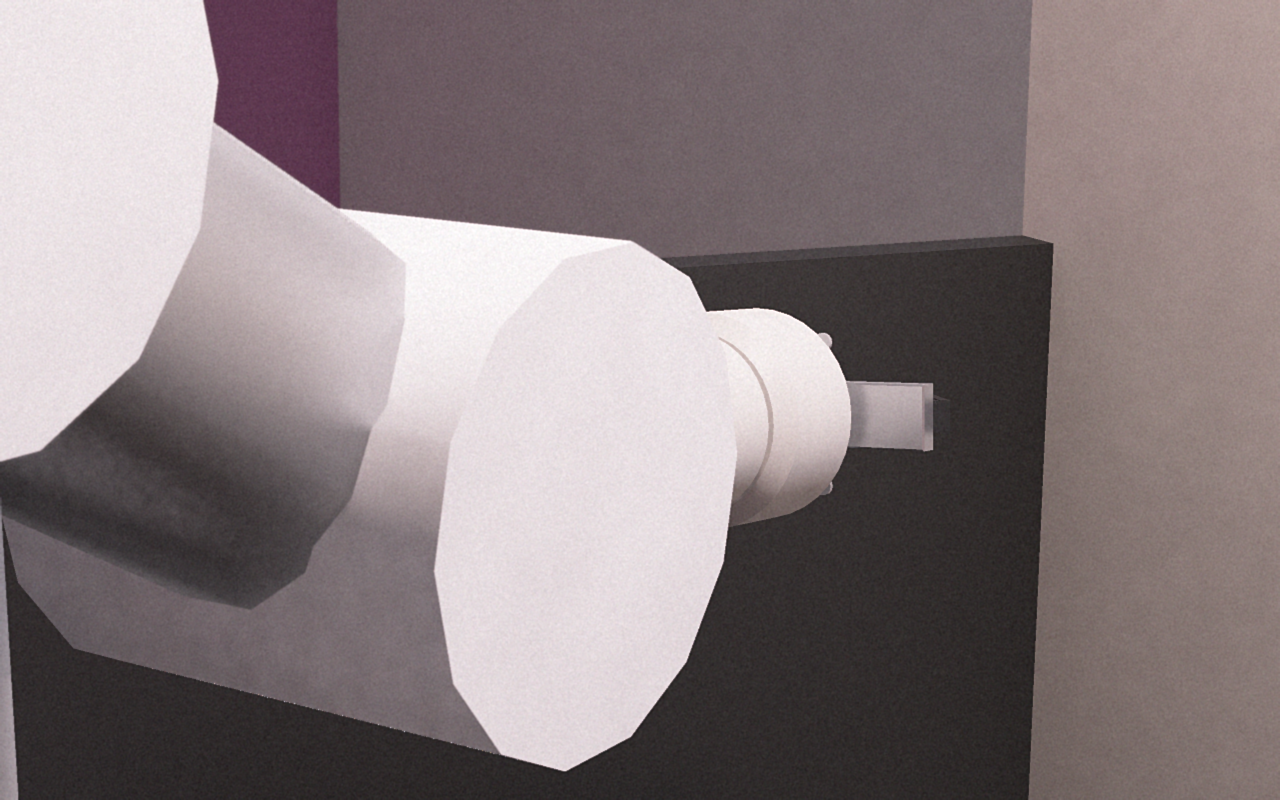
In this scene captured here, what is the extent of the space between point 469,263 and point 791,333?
0.591ft

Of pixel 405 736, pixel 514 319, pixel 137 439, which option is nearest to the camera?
pixel 137 439

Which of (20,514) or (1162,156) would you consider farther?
(1162,156)

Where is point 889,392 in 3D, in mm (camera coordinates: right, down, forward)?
(65, -2, 668)

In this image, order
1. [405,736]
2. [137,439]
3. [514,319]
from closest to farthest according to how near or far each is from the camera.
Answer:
[137,439]
[514,319]
[405,736]

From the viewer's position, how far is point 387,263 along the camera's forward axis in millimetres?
496

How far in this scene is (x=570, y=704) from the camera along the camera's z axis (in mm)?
514

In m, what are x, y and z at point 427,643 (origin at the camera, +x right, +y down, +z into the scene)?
(-0.040, 0.046, 0.479)

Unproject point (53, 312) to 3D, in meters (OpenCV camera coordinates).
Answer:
(-0.089, -0.013, 0.386)

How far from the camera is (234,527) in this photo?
0.469 metres

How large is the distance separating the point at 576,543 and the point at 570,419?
0.026m

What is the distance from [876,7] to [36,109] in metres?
3.342

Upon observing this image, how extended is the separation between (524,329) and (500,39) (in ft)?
12.402

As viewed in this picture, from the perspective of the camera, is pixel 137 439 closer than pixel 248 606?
Yes

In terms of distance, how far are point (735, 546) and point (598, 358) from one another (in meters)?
0.366

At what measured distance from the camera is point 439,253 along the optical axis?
0.505 m

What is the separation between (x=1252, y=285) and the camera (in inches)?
31.32

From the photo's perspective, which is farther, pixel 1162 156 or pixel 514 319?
pixel 1162 156

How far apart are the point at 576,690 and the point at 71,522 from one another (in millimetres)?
112

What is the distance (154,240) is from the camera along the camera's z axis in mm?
402

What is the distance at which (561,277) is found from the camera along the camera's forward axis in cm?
49.2

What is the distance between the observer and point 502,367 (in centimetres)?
48.0

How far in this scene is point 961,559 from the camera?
905 mm
